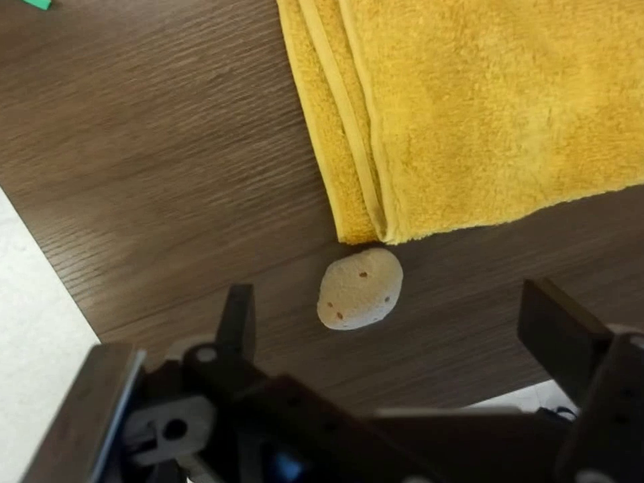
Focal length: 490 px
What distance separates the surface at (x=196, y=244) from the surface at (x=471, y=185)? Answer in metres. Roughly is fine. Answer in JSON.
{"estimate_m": 0.16}
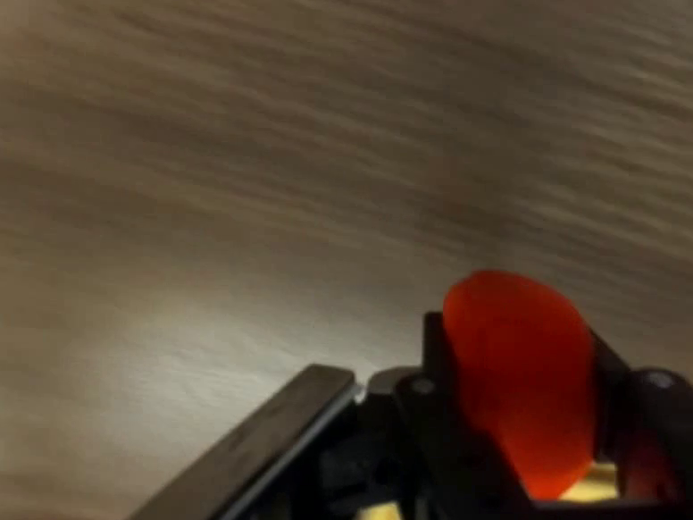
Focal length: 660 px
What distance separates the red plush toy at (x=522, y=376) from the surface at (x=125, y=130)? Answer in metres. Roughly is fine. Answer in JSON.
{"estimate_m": 0.12}
